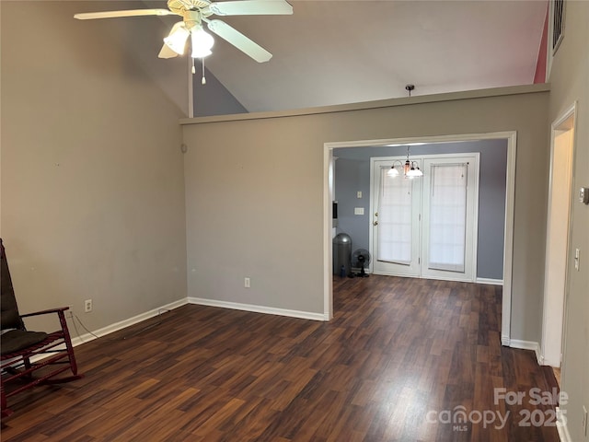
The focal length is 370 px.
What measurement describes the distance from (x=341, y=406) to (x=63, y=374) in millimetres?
2293

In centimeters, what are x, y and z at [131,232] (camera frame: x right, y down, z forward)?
(-186, 13, 423)

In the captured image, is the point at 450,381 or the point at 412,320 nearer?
the point at 450,381

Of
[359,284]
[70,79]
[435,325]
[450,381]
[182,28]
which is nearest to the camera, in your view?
[182,28]

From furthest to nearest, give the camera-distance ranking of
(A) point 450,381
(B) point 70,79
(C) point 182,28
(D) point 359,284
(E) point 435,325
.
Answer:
(D) point 359,284, (E) point 435,325, (B) point 70,79, (A) point 450,381, (C) point 182,28

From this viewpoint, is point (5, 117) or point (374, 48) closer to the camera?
point (5, 117)

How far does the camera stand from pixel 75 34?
11.7 feet

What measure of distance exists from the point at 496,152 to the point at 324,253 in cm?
351

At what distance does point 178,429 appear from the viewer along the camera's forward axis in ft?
7.72

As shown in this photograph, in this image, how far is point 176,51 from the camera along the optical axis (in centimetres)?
258

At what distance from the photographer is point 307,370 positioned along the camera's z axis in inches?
123

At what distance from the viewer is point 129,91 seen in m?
4.14

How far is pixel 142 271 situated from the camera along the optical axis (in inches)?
172

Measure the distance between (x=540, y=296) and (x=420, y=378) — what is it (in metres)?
1.46

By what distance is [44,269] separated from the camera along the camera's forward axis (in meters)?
3.36

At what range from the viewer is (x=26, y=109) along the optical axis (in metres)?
3.16

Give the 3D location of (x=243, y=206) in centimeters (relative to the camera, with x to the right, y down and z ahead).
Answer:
(-64, -18, 467)

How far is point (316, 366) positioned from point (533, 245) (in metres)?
2.28

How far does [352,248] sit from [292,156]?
309 cm

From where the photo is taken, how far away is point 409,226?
646 centimetres

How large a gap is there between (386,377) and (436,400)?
1.46ft

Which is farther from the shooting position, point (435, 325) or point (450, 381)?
point (435, 325)

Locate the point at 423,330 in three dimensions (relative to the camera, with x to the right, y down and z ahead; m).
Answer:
(1.40, 1.18, 4.03)
